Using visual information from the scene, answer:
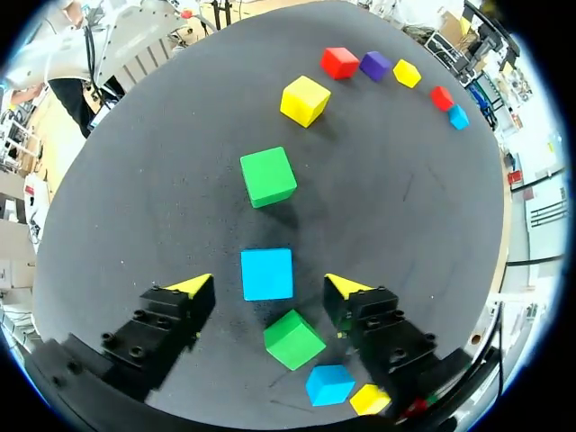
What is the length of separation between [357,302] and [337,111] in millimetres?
173

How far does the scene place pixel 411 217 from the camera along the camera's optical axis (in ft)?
0.507

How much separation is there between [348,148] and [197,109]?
0.148 metres

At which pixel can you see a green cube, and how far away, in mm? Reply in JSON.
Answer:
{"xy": [294, 338], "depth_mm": 100}

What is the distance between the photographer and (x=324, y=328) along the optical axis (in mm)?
131

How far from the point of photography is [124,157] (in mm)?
140

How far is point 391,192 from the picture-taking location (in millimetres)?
156

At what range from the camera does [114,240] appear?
0.414ft

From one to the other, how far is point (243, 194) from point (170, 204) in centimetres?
6.1

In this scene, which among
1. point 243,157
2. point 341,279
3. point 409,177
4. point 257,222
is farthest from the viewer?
point 409,177

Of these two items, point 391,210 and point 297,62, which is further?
point 297,62

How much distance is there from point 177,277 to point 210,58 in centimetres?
24.1

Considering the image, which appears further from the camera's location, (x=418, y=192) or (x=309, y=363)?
(x=418, y=192)

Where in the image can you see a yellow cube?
(369, 398)

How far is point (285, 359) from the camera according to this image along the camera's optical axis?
0.318 feet

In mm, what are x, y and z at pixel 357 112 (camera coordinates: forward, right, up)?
(169, 87, 103)

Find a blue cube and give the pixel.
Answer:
[328, 384]

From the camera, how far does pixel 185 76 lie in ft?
0.528

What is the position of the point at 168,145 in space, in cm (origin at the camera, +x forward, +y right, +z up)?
(14.5, -9.6, 5.8)

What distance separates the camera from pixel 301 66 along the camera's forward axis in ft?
0.575
